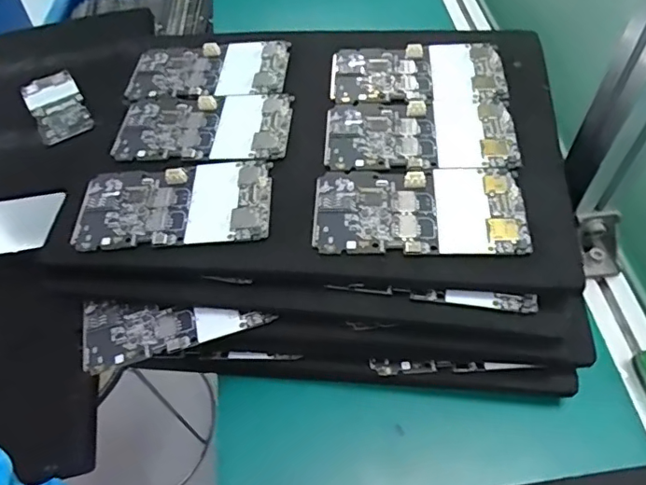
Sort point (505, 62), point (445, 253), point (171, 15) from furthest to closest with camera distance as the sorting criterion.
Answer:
point (171, 15)
point (505, 62)
point (445, 253)

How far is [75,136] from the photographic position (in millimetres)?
647

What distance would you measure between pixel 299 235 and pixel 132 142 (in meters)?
0.155

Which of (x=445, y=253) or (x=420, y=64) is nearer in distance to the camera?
(x=445, y=253)

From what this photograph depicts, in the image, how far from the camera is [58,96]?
66.8cm

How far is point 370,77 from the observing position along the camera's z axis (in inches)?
16.13

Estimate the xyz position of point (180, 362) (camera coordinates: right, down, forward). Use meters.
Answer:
(-0.104, 0.088, 0.383)

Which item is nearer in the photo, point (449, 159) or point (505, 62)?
point (449, 159)

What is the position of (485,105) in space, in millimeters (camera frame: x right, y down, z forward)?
(118, -99, 379)

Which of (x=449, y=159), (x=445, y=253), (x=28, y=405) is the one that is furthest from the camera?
(x=28, y=405)

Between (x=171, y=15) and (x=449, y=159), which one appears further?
(x=171, y=15)

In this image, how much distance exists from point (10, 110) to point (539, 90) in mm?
649

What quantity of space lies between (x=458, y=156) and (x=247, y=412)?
24.0 centimetres

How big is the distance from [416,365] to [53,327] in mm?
409

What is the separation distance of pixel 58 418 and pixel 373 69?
532 millimetres

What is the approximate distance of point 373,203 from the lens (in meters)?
0.339

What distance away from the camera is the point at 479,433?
0.377 metres

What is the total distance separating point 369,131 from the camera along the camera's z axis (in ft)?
1.233

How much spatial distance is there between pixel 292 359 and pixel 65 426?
405 mm

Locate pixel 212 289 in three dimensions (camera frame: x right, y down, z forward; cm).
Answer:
(-7.1, 3.0, 33.7)

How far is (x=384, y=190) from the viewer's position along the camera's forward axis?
345 mm

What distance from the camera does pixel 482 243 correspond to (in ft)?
1.028

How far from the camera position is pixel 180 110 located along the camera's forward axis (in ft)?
1.308
